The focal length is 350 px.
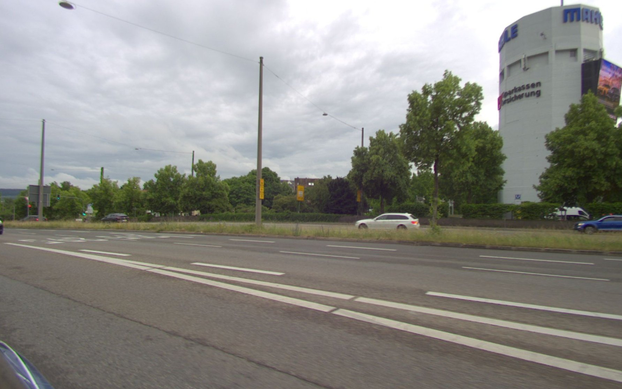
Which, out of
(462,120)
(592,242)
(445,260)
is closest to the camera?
(445,260)

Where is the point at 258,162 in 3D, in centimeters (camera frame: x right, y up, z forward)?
(-360, 211, 2376)

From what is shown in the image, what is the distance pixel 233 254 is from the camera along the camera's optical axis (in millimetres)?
11792

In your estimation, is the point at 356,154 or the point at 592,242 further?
the point at 356,154

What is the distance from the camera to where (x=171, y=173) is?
61032mm

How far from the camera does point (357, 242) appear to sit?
18130mm

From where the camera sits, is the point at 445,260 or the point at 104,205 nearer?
the point at 445,260

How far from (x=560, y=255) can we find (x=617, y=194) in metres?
28.7

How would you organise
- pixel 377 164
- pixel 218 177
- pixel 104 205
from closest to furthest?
pixel 377 164, pixel 218 177, pixel 104 205

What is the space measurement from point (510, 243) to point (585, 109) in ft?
91.8

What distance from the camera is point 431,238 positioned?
16.9 m

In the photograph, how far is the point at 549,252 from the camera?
558 inches

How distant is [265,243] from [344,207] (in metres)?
27.7

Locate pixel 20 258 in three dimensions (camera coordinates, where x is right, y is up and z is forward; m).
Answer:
(-9.24, -1.96, 10.80)

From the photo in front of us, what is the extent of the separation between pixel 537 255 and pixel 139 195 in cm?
6610

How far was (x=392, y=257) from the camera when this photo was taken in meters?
11.3

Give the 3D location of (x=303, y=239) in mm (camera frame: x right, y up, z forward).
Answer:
(-409, -2470, 19670)

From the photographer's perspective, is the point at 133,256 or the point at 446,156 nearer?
the point at 133,256

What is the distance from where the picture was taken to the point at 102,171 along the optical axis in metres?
73.2

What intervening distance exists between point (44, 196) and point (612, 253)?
49602 mm

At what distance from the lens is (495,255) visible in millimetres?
12422

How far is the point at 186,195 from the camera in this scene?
52.1 m

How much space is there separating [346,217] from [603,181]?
2418 cm
